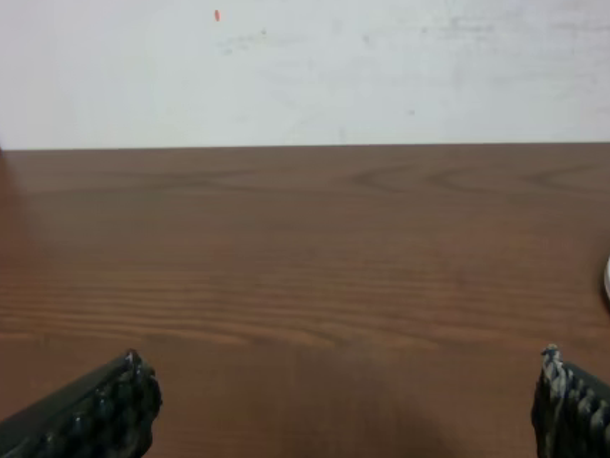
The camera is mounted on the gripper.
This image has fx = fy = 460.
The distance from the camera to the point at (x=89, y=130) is 661 mm.
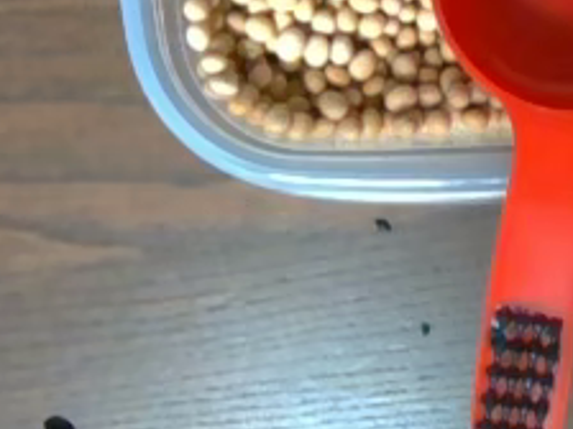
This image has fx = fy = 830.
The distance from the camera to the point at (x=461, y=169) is 195 mm.
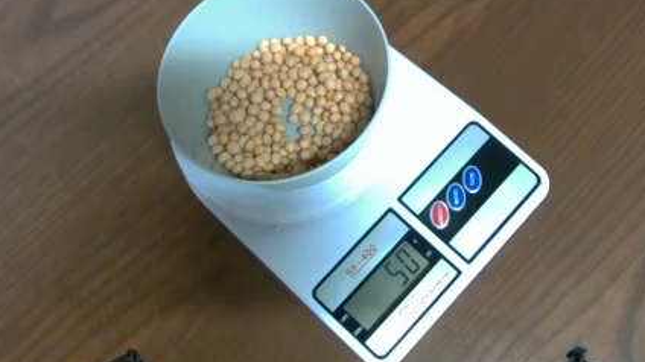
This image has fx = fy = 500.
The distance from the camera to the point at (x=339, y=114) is 281 mm.
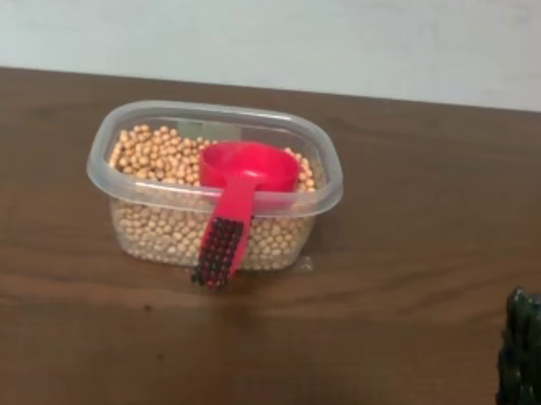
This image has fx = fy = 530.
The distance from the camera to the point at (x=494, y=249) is 410 mm.
